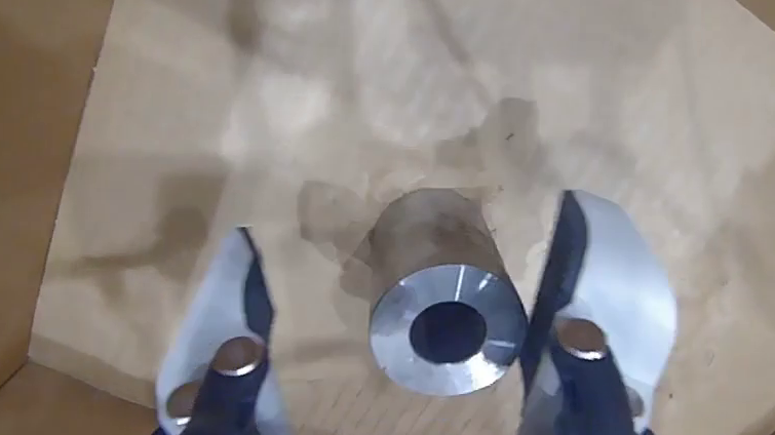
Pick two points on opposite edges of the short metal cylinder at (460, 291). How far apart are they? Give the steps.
True span ≈ 3.2 cm
Endpoints: (374, 293), (516, 291)
Apparent span = √((516 − 374)² + (293 − 291)²) = 142 px
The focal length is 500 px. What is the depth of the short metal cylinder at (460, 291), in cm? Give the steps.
Depth = focal length × true span / apparent span = 500 × 3.2 / 142 = 11.3 cm
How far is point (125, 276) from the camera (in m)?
0.17
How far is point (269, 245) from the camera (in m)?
0.17
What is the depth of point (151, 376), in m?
0.19
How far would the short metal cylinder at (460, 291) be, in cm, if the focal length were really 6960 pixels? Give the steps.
Depth = focal length × true span / apparent span = 6960 × 3.2 / 142 = 156.8 cm
